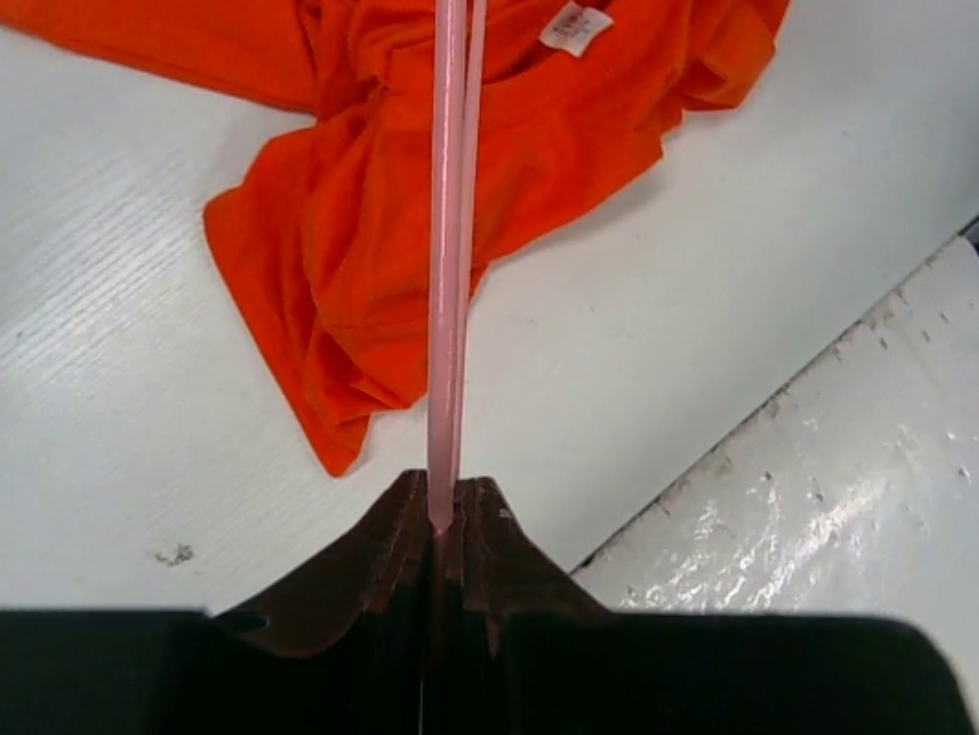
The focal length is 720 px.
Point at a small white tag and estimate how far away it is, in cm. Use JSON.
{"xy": [575, 26], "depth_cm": 34.7}
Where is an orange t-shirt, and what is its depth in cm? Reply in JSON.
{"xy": [322, 237], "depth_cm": 31.1}
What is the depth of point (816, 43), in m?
0.421
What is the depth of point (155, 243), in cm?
35.1
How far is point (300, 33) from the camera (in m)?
0.348
